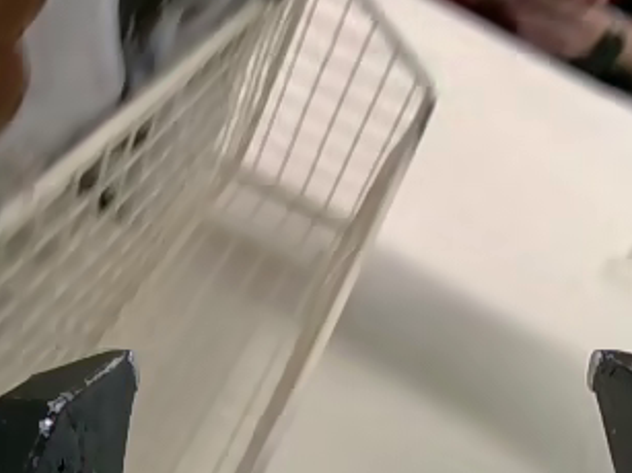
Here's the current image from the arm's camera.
> Can you see whether pixel 79,381 or pixel 418,467 is farther from the camera?
pixel 418,467
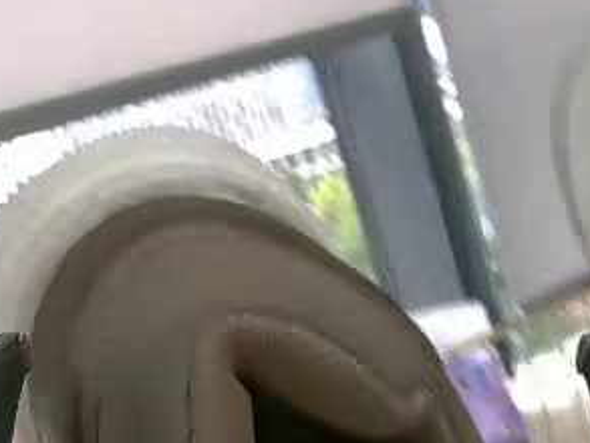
> Can you see whether pixel 99,63 or pixel 476,294 is farther from the camera?
pixel 476,294
